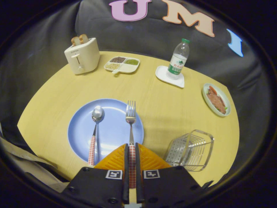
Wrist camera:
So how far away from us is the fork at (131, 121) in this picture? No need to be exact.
~20 cm
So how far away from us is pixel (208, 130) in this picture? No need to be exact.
~27 cm
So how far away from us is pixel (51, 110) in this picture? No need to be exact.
~26 cm
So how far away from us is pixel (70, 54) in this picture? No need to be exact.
~27 cm
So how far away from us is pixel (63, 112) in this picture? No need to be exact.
~27 cm
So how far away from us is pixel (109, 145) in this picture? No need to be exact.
~22 cm
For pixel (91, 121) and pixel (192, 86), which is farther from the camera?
pixel (192, 86)
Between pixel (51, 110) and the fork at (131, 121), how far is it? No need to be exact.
~35 cm
